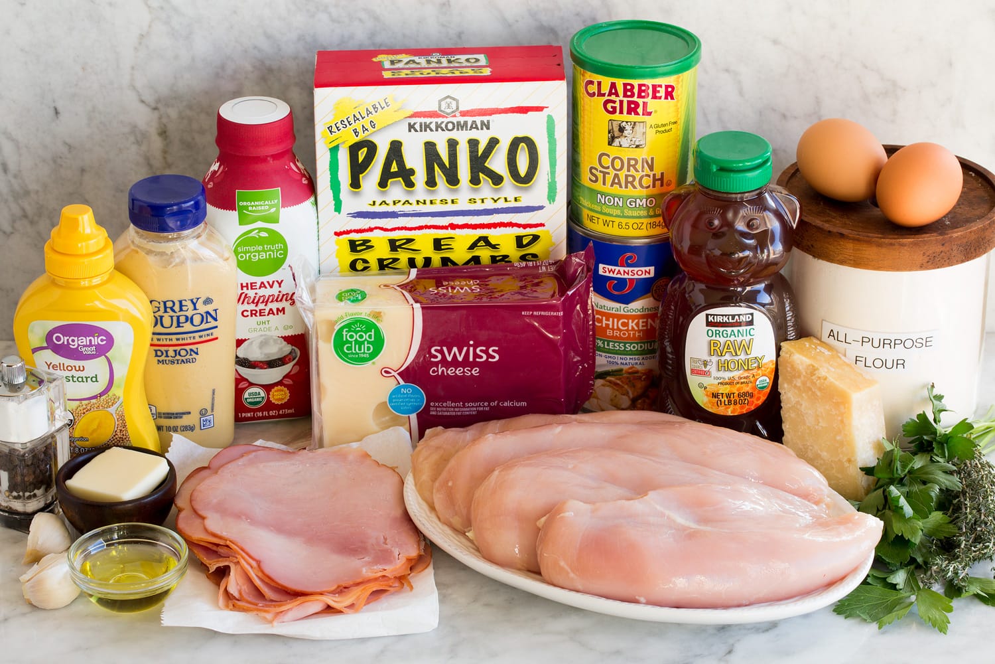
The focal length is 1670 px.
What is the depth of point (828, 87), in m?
1.093
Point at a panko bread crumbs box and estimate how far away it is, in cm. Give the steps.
Position in the image: (440, 157)
Edges: (316, 173), (565, 139)
Span in the image = √((565 - 316)² + (173 - 139)²) = 251 px
Physical span ≈ 15.6 cm
Depth = focal length · physical span / span in the image = 1670 · 15.6 / 251 = 103.8 cm
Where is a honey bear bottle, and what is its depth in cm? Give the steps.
Position in the image: (726, 287)
Edges: (724, 424), (735, 131)
Span in the image = √((735 - 724)² + (424 - 131)²) = 293 px
Physical span ≈ 17.8 cm
Depth = focal length · physical span / span in the image = 1670 · 17.8 / 293 = 101.5 cm
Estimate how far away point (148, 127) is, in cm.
109.4
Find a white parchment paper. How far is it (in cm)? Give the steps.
Position in the image: (324, 626)
Edges: (187, 570), (434, 578)
Span in the image = √((434 - 187)² + (578 - 570)²) = 247 px
Physical span ≈ 13.7 cm
Depth = focal length · physical span / span in the image = 1670 · 13.7 / 247 = 92.6 cm
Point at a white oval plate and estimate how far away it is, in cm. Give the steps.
Position in the image: (619, 608)
Edges: (416, 524), (842, 596)
Span in the image = √((842 - 416)² + (596 - 524)²) = 432 px
Physical span ≈ 23.5 cm
Depth = focal length · physical span / span in the image = 1670 · 23.5 / 432 = 90.8 cm
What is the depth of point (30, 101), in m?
1.084
